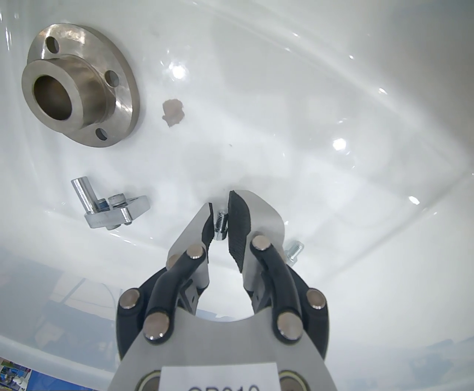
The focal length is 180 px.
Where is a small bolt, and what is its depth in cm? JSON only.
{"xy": [220, 227], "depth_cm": 13.6}
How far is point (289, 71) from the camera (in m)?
0.085
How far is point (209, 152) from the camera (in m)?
0.111
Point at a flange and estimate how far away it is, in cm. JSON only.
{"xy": [79, 84], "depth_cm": 7.7}
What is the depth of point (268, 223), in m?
0.097
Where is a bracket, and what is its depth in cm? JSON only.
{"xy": [110, 211], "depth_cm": 12.3}
